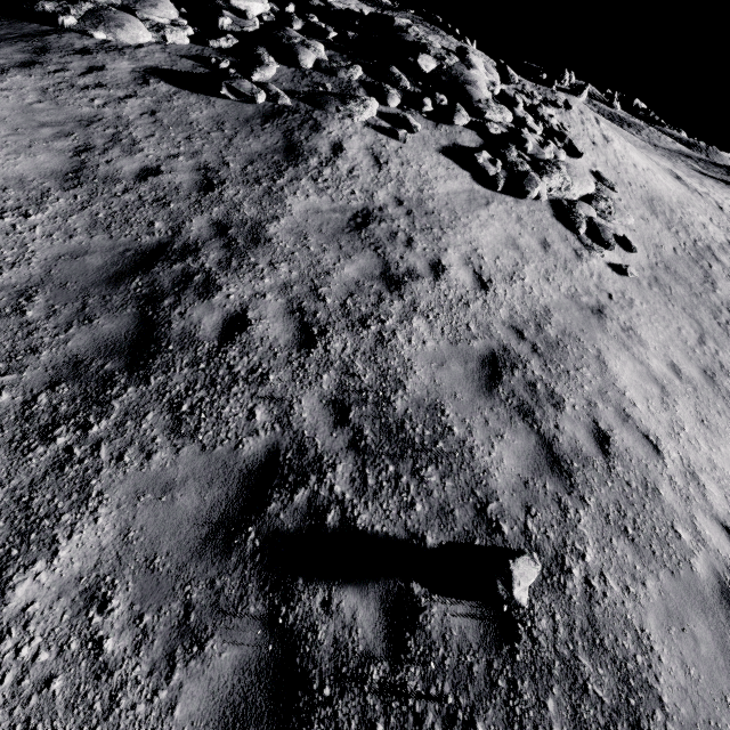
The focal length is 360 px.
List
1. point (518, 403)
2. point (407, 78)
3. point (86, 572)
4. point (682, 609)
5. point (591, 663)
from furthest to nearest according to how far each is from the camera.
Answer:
point (407, 78) → point (518, 403) → point (682, 609) → point (591, 663) → point (86, 572)

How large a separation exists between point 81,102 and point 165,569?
9.49m

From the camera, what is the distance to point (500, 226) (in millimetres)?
9305

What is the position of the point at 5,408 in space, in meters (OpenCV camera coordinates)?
(-3.87, 0.47, 3.93)

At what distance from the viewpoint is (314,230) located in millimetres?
7082

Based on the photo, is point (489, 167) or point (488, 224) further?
point (489, 167)

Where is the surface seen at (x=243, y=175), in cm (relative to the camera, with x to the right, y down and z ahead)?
(-252, -394, 757)

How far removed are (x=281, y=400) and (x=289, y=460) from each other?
82 centimetres

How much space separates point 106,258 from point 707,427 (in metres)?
11.0

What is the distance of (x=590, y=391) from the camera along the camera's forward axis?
6.41 meters

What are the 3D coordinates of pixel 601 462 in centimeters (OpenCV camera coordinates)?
(349, 144, 538)

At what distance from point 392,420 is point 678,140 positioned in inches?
4086

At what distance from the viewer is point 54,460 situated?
12.2 ft

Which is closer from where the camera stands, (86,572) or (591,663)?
(86,572)

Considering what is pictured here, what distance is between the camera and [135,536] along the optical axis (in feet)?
11.4

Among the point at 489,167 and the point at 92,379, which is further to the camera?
the point at 489,167

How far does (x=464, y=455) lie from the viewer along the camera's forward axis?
482 cm

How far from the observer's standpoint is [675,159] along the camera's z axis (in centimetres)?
3941

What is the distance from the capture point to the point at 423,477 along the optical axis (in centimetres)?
452

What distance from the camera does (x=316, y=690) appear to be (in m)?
3.10

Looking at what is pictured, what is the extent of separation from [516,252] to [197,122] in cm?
797

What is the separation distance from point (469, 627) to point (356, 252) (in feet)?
19.6

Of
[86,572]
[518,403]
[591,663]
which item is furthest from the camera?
[518,403]
